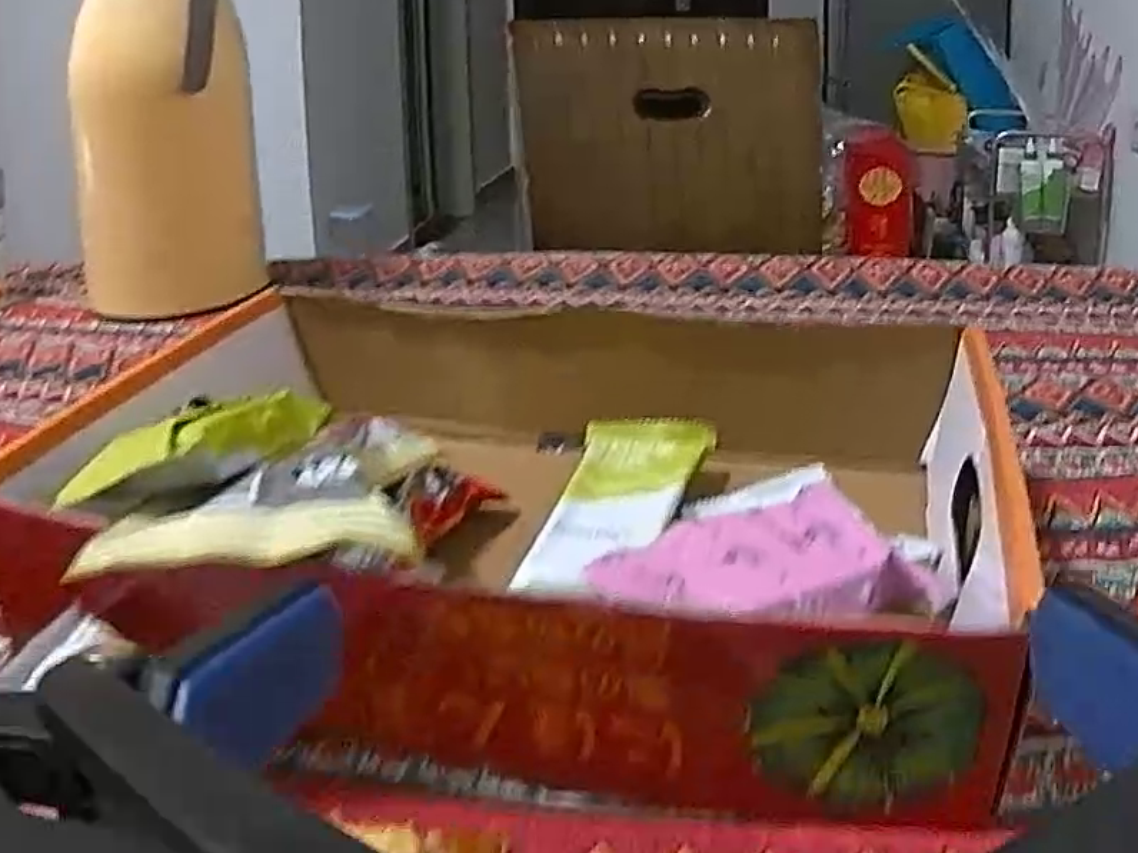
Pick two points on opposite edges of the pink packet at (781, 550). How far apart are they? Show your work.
Physical size: about 9.1 cm
Endpoints: (599, 558), (891, 546)
Size in pixels = sqrt((891 - 599)^2 + (558 - 546)^2) = 292 px
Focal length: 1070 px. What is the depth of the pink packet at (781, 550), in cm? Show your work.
Depth = focal length * physical size / size in pixels = 1070 * 9.1 / 292 = 33.3 cm
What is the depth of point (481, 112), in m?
4.48
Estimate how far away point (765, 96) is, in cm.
130.3
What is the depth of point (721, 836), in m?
0.26
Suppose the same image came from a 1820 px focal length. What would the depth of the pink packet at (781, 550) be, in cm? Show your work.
Depth = focal length * physical size / size in pixels = 1820 * 9.1 / 292 = 56.7 cm
